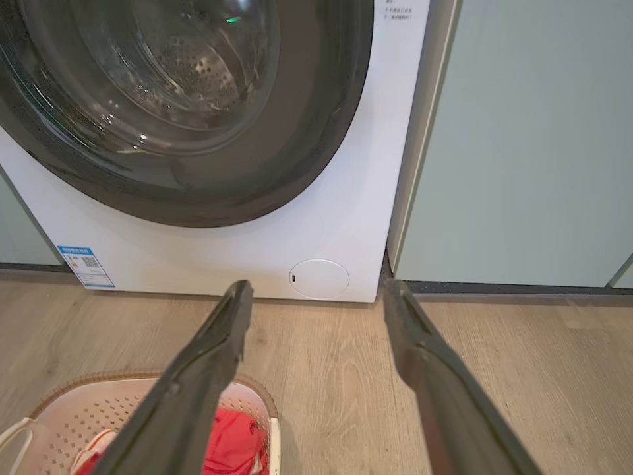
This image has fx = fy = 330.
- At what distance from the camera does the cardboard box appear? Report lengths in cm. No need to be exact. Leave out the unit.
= Cardboard box not found
- Please tell me the depth of the surface at [481, 121] as seen from the camera. Report lengths in cm. No need to be exact. Leave out the unit.
= 43
